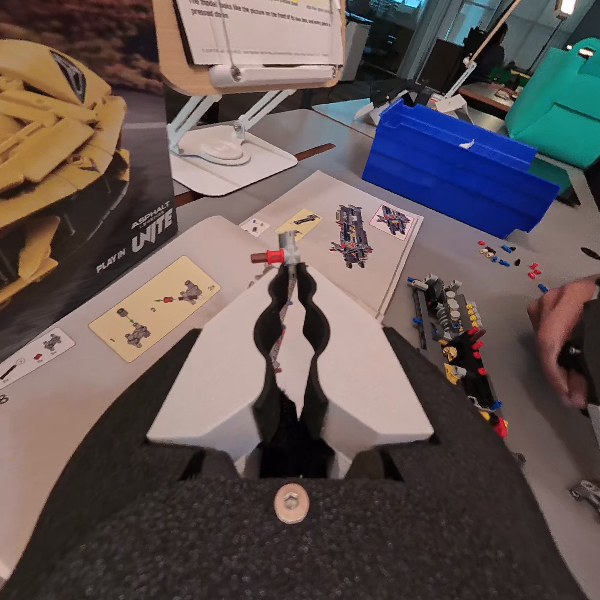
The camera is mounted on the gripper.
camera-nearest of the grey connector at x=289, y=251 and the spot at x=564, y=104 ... the grey connector at x=289, y=251
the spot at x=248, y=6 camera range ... 11.2 inches
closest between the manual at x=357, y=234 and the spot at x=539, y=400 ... the spot at x=539, y=400
